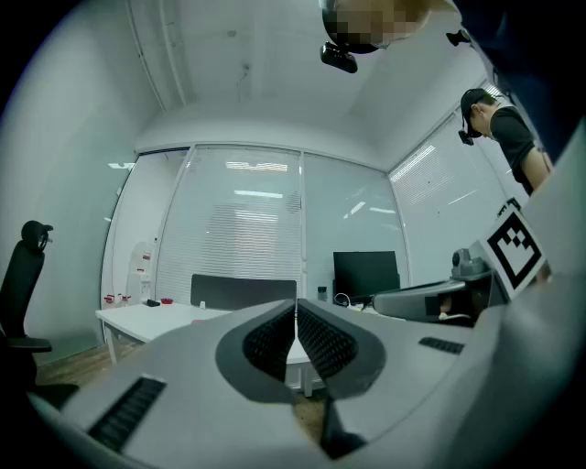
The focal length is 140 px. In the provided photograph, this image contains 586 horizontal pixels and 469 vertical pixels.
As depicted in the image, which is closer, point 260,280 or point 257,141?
point 260,280

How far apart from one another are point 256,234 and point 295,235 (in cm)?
31.7

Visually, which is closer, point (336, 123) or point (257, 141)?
point (257, 141)

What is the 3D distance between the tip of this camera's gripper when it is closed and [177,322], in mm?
844

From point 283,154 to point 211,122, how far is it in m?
1.086

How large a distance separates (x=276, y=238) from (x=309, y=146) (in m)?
1.183

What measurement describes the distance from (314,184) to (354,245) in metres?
0.712

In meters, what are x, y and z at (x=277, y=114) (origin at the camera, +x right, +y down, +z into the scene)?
(-0.217, -1.629, 1.528)

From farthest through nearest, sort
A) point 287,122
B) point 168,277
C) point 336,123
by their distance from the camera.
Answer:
point 336,123 > point 287,122 > point 168,277

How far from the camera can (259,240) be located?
1.086 m

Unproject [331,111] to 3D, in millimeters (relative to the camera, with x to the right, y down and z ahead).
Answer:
(615, -2003, 1760)

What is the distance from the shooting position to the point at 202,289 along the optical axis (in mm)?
868

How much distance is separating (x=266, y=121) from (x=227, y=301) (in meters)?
2.024

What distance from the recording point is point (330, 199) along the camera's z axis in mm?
1327

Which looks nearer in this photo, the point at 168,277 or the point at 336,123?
the point at 168,277

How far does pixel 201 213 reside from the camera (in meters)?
1.047

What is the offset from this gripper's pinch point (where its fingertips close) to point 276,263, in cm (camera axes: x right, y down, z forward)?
(-14.0, 17.2, 95.4)

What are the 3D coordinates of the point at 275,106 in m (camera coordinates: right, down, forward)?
(-0.271, -1.854, 1.569)

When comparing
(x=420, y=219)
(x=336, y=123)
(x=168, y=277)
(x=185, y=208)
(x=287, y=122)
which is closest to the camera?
(x=168, y=277)

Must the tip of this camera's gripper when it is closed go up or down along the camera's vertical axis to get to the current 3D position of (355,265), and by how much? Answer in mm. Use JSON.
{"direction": "down", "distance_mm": 186}

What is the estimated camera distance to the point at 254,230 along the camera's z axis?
3.611 feet

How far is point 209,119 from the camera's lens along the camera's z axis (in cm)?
132.0

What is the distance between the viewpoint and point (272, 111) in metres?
1.534

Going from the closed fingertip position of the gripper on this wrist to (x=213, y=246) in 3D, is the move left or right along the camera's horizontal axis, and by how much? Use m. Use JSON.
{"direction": "left", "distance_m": 0.638}

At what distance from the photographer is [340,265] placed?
3.293ft

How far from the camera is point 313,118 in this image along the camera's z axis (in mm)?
1633

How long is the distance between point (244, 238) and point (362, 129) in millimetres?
2442
